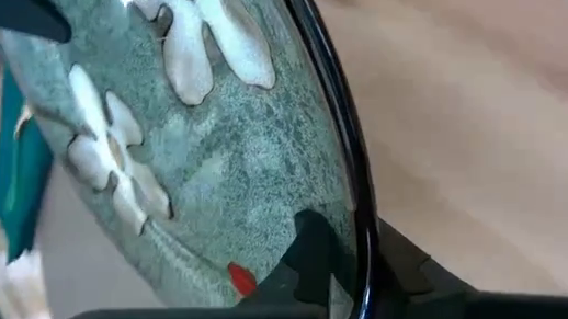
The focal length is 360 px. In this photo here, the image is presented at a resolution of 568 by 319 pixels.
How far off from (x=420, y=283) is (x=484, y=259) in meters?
0.114

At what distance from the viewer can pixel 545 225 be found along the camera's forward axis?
0.449ft

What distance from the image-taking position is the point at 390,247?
78 millimetres

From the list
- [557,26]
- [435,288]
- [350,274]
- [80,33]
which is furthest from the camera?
[80,33]

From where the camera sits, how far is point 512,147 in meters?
0.143

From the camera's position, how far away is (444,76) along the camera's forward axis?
0.159 m

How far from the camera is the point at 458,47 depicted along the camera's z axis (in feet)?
0.506

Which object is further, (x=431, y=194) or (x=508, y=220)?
(x=431, y=194)

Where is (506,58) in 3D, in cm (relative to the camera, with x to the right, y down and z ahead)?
(9.2, -4.2, 14.3)

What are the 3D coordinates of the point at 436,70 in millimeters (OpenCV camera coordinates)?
(71, -41, 161)

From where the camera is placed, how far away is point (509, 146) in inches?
5.67

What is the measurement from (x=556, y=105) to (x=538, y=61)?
0.062 ft

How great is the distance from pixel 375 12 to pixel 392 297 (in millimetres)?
155

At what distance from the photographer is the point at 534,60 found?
136 mm

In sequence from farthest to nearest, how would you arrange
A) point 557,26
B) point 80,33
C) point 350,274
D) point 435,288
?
point 80,33, point 557,26, point 350,274, point 435,288

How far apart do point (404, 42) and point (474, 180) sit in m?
0.073

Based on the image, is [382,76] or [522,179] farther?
[382,76]

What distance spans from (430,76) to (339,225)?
105 millimetres

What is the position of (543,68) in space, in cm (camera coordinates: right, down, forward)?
(10.3, -3.6, 13.5)

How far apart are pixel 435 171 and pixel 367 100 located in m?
0.050

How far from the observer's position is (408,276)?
0.214ft

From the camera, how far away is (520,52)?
13.9 cm
